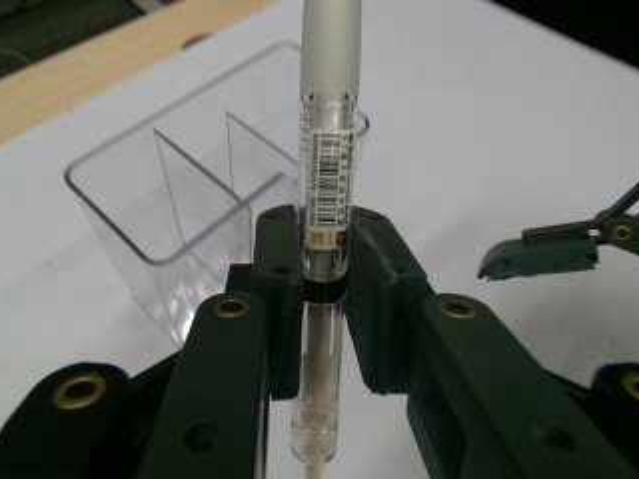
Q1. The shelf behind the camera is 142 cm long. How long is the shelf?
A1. 142 cm

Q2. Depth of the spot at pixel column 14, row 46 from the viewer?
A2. 51 inches

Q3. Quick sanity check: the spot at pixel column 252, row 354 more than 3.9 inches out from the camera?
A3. no

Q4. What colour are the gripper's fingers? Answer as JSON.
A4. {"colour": "black"}

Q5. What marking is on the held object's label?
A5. a black-and-white barcode

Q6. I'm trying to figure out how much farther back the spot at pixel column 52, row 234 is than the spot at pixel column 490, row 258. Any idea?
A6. 3 inches

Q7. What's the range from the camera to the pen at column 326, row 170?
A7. 4 inches

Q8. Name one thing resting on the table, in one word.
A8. Container

